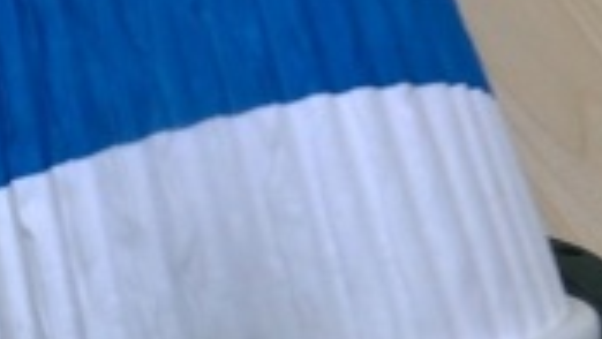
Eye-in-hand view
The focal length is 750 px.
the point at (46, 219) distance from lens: 5.6 cm
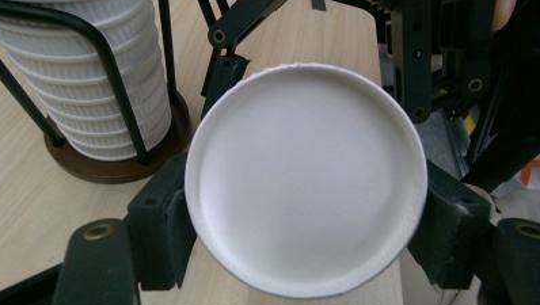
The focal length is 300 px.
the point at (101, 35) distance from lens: 12.9 cm
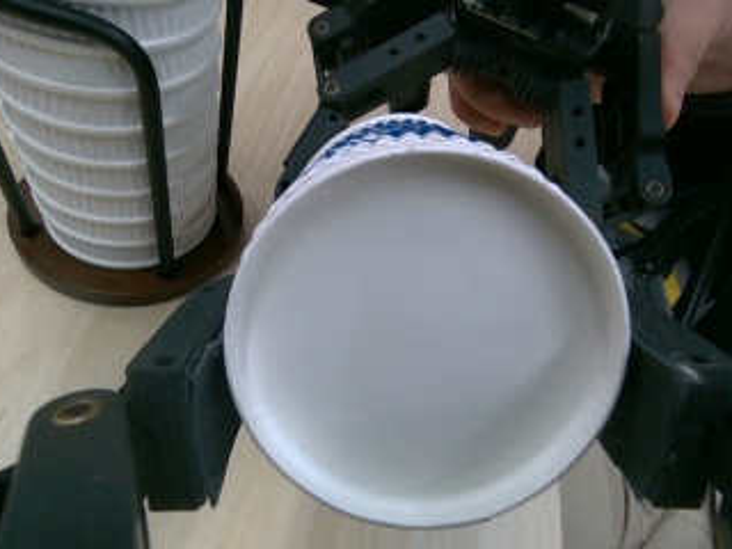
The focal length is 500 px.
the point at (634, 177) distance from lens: 14.9 cm
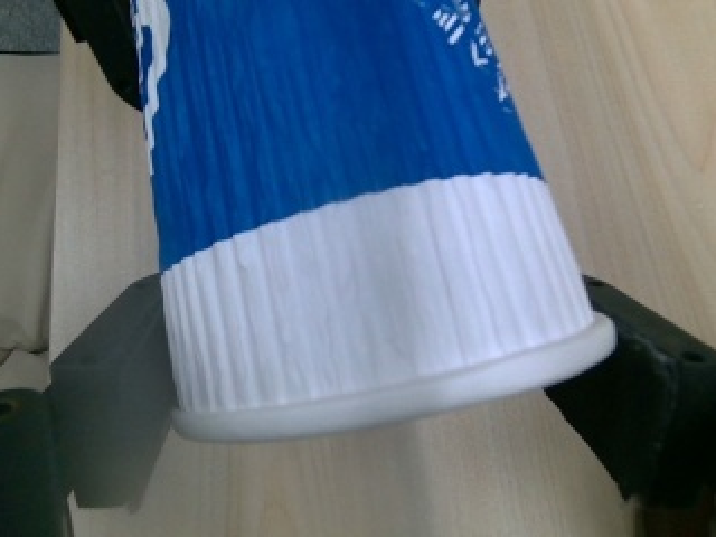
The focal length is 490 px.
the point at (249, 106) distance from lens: 5.8 cm
